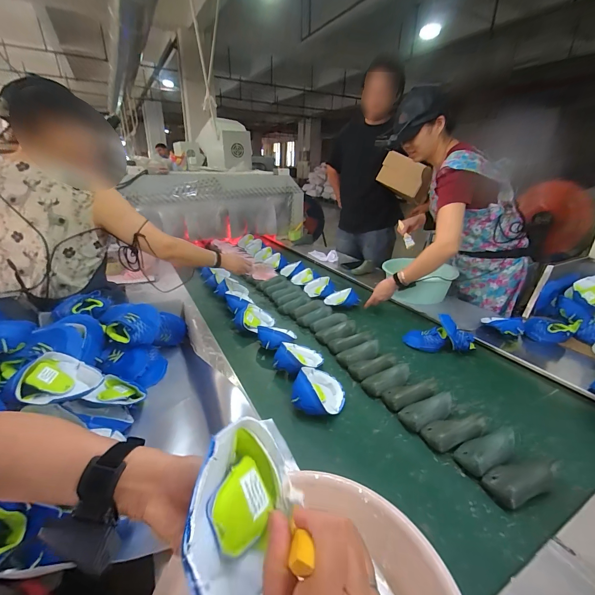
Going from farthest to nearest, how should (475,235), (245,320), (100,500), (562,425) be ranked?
(475,235), (245,320), (562,425), (100,500)

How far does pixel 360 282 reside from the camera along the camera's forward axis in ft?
5.135

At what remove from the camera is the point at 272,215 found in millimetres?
2404

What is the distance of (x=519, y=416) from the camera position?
2.492ft

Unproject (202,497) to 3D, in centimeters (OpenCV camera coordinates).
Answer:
(-7.4, 15.8, 24.2)

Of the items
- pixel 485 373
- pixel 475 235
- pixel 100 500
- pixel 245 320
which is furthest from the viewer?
pixel 475 235

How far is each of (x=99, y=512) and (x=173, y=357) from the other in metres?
0.618

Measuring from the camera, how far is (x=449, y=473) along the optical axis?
0.615m

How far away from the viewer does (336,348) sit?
3.245ft

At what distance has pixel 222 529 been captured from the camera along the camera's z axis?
23.8 centimetres

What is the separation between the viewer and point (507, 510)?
1.807 feet

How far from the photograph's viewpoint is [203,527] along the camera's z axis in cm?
23.3

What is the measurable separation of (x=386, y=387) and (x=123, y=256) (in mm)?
944

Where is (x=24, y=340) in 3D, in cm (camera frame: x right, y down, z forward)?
(-55.9, 8.8, 62.9)

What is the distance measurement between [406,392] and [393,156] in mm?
1411

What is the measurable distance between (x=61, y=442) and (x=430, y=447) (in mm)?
663

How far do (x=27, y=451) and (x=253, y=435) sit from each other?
228mm

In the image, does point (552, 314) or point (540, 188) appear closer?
point (552, 314)

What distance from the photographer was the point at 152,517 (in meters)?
0.290

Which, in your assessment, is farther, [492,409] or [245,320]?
[245,320]

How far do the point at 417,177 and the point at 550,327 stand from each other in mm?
997

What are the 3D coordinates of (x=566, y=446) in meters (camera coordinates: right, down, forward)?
(0.595, 0.330, 0.681)

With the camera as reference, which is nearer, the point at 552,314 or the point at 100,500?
the point at 100,500
